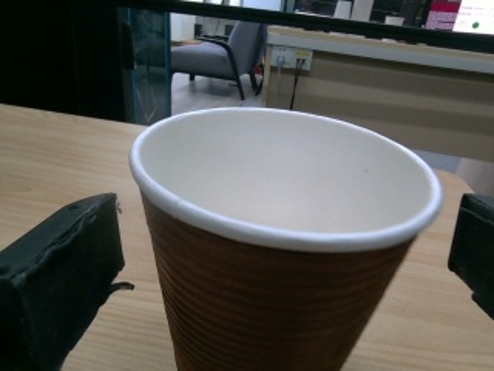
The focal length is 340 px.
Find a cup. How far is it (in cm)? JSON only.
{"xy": [281, 255], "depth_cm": 6.6}
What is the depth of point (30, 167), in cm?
30.6
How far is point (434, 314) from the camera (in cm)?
19.5
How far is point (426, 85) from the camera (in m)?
1.366
